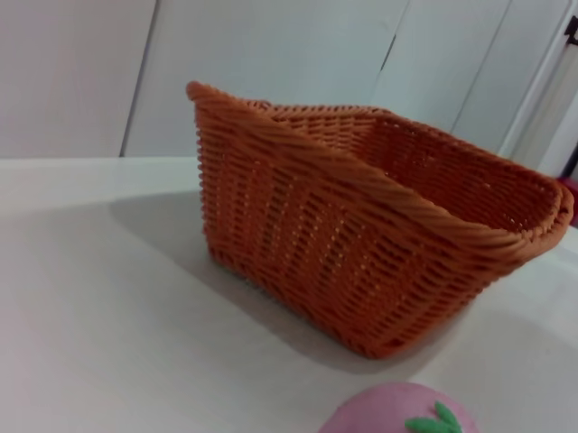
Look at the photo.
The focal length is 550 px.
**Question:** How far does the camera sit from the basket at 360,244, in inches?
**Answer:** 10.1 inches

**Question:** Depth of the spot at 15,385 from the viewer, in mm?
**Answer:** 195 millimeters

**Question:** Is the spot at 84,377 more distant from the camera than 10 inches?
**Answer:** no

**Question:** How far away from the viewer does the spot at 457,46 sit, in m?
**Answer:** 0.821 meters

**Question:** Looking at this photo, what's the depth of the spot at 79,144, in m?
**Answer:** 0.406 meters

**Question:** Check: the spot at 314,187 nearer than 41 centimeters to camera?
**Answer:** yes

